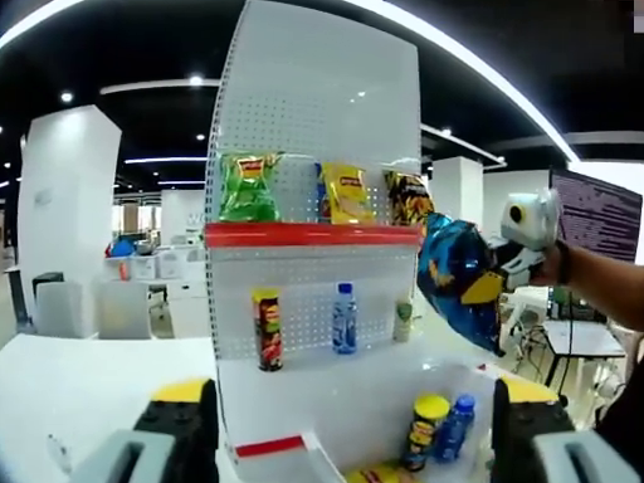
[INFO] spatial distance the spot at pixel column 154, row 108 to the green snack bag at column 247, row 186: 352.6 cm.
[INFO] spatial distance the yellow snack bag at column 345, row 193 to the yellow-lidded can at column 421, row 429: 56.4 cm.
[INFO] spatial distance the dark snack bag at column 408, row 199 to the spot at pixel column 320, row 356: 52.4 cm.
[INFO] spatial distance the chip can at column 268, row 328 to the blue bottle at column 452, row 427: 47.7 cm.
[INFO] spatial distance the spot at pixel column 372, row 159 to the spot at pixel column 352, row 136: 10.0 cm.
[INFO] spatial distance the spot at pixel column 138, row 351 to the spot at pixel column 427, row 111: 380.5 cm.
